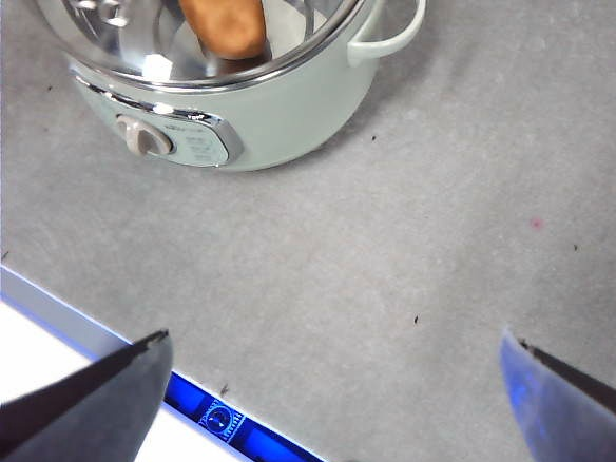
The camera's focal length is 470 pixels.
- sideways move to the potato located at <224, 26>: 3.3 in to the left.
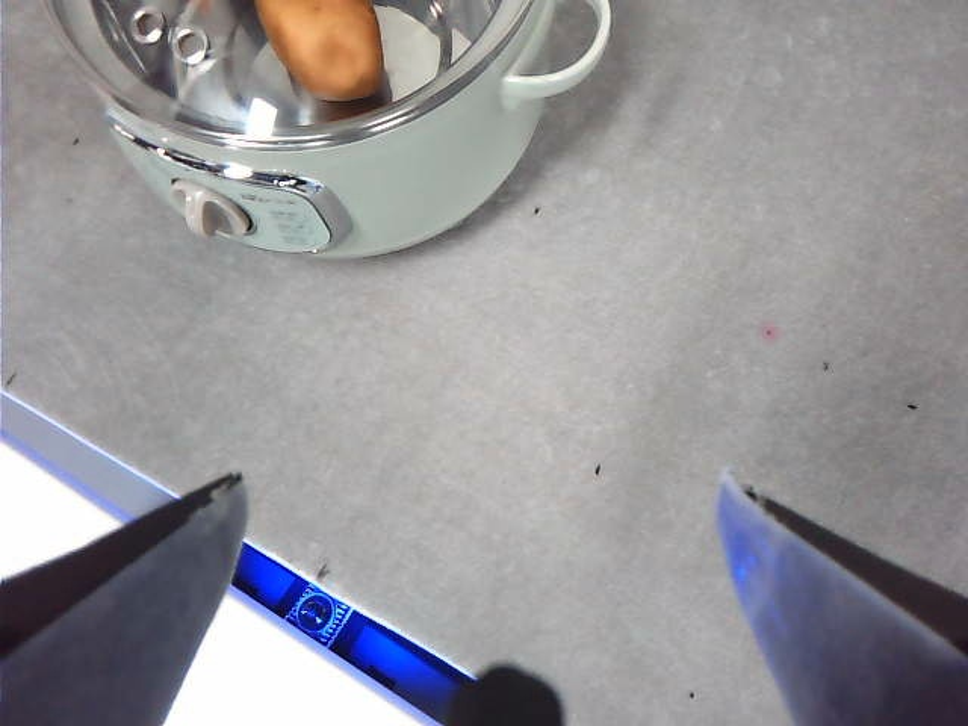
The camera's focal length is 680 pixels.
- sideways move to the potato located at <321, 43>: 3.3 in to the left.
